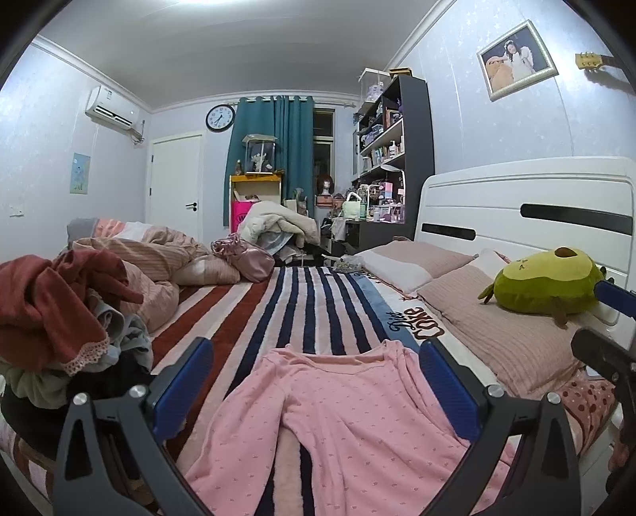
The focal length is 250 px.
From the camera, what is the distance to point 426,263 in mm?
1025

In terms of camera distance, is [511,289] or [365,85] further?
[365,85]

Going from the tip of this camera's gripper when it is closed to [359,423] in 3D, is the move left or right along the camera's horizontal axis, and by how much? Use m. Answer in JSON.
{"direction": "right", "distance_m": 0.065}

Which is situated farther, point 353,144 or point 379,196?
point 353,144

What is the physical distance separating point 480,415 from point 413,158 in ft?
5.84

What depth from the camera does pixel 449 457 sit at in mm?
214

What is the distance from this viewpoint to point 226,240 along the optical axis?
1046 mm

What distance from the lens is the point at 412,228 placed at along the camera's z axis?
63.07 inches

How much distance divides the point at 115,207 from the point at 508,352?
3.41 m

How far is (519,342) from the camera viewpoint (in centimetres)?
37.9

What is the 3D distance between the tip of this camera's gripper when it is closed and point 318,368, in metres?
0.39

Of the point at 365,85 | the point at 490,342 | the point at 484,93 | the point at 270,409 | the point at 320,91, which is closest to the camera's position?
the point at 270,409

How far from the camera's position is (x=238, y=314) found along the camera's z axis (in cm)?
75.5

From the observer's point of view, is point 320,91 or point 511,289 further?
point 320,91

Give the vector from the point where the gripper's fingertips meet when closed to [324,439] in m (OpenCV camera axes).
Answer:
(0.011, 0.204, 0.152)

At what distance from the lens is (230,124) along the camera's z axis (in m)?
2.66

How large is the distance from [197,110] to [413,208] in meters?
3.07

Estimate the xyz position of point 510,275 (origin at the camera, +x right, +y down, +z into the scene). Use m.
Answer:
(0.529, 0.016, 0.511)

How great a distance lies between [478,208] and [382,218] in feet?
2.80

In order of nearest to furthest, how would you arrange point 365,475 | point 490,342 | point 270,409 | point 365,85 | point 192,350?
point 192,350 < point 365,475 < point 270,409 < point 490,342 < point 365,85

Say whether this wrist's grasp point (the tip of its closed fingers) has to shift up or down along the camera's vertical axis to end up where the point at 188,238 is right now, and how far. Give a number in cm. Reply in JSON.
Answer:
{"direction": "up", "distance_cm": 17.7}

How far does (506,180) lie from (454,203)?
40.2 cm

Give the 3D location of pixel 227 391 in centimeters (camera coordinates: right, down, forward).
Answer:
(-16.6, 22.6, 39.0)

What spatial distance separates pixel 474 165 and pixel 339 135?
7.245 ft

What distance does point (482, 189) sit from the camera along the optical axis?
36.79 inches

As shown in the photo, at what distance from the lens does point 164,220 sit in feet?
9.27

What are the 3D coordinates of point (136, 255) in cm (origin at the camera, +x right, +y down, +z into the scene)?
(-53.3, -4.0, 57.8)
